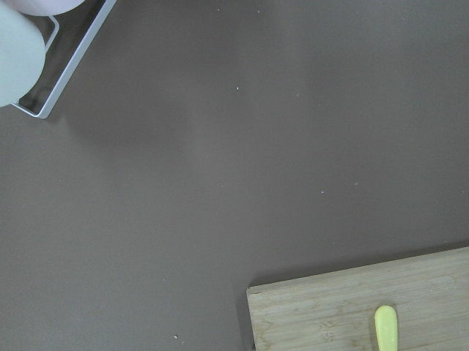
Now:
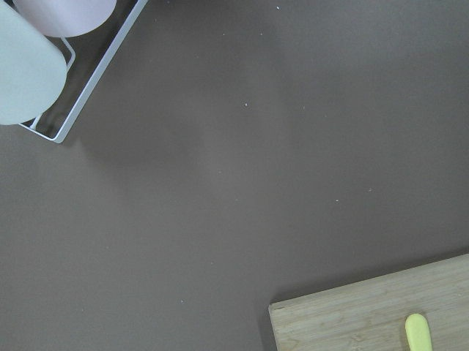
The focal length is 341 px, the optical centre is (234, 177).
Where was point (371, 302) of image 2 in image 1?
[344, 292]
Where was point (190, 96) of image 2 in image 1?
[179, 75]
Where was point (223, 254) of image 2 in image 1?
[205, 238]
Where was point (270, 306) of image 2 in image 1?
[247, 290]
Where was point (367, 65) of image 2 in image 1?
[368, 52]
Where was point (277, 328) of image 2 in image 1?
[253, 311]
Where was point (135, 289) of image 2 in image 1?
[118, 267]
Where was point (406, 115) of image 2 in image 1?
[402, 109]
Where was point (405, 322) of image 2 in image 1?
[375, 313]
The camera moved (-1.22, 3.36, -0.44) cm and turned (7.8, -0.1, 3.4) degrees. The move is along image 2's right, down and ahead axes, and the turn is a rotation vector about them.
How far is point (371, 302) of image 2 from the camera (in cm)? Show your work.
Match in image 1: (344, 292)
Lens distortion: small
With the camera's turn undone = (344, 292) rotated by (-7.8, 0.1, -3.4) degrees = (359, 339)
Parallax in y = 339 − 302 = 37 px
Pixels from centre = 339 − 177 = 162 px
Depth = (focal length × move down − pixels from centre × move ahead) ÷ parallax = (341 × 3.36 − 162 × (-0.44)) ÷ 37 = (1145.76 − (-71.28)) ÷ 37 = 1217.04 ÷ 37 = 32.9 cm
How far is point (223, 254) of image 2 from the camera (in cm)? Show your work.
Match in image 1: (205, 238)
Lens distortion: small
With the camera's turn undone = (205, 238) rotated by (-7.8, 0.1, -3.4) degrees = (210, 289)
Parallax in y = 289 − 254 = 35 px
Pixels from centre = 289 − 177 = 112 px
Depth = (focal length × move down − pixels from centre × move ahead) ÷ parallax = (341 × 3.36 − 112 × (-0.44)) ÷ 35 = (1145.76 − (-49.28)) ÷ 35 = 1195.04 ÷ 35 = 34.1 cm
